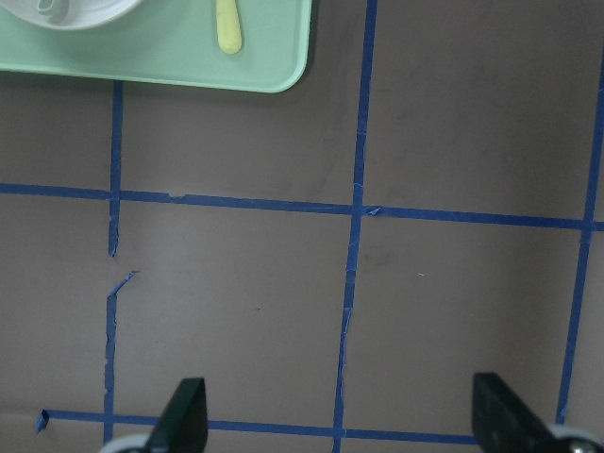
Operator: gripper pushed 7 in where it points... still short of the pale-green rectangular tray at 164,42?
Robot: Yes.
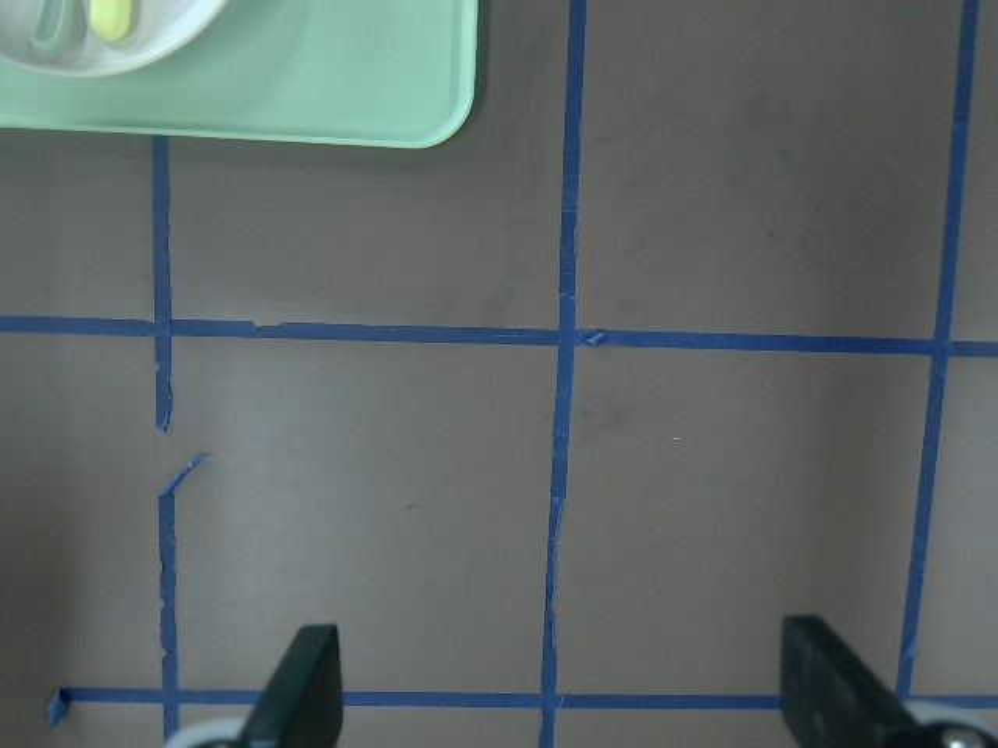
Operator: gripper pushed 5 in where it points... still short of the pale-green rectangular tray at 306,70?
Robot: Yes.
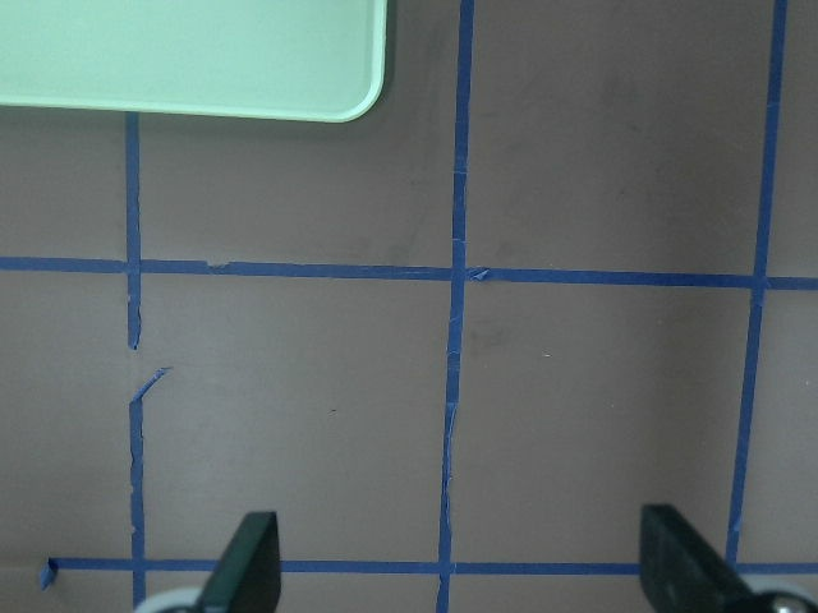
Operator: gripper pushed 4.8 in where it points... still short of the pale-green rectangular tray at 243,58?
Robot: Yes.
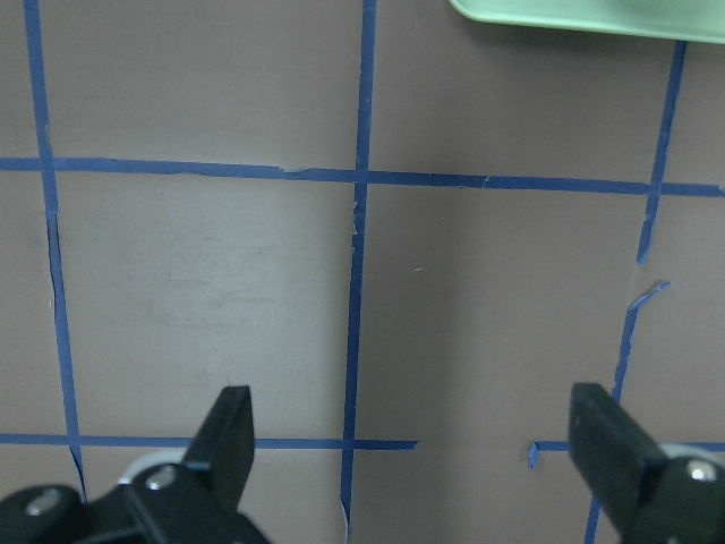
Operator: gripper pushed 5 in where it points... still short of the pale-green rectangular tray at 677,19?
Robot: Yes.
